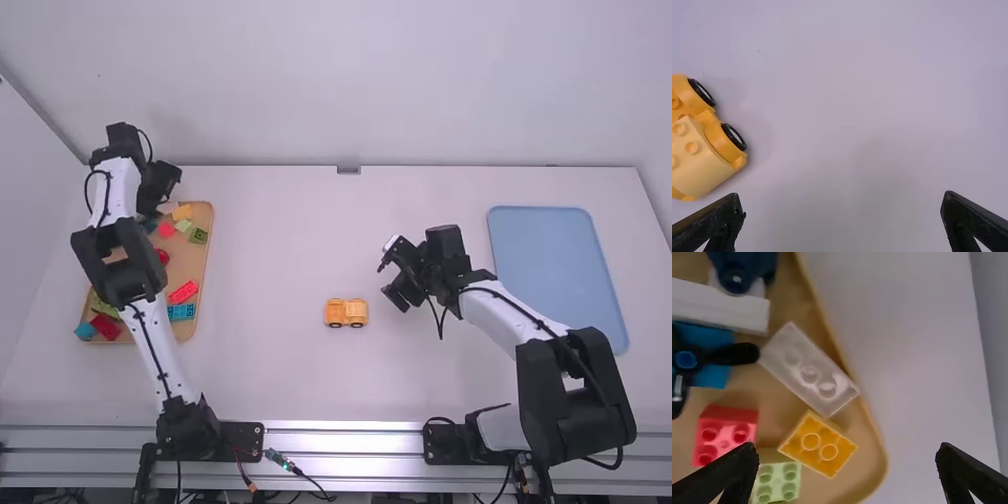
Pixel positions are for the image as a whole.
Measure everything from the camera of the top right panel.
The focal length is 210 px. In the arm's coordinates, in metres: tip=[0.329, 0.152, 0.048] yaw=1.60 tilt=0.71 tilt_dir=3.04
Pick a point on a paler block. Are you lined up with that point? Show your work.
Paler block: at (695, 158)
Where the gripper would land, going straight down: (831, 194)
Error right in the image ≈ -0.095 m
Error up in the image ≈ 0.027 m
Image right, in the arm's axes = (cos(yaw), sin(yaw)) = (cos(1.60), sin(1.60)) = (-0.029, 1.000)
Image up, in the arm's axes = (-sin(yaw), cos(yaw)) = (-1.000, -0.029)
Move = error right × image right + error up × image up = -0.095 × (-0.029, 1.000) + 0.027 × (-1.000, -0.029) = (-0.024, -0.096) m
Goal = tip + move = (0.329, 0.152) + (-0.024, -0.096) = (0.305, 0.056) m
Distance to move = √((-0.024)² + (-0.096)²) = 0.099 m
Lined up (within 0.02 m)? 0.099 ≥ 0.02, so no
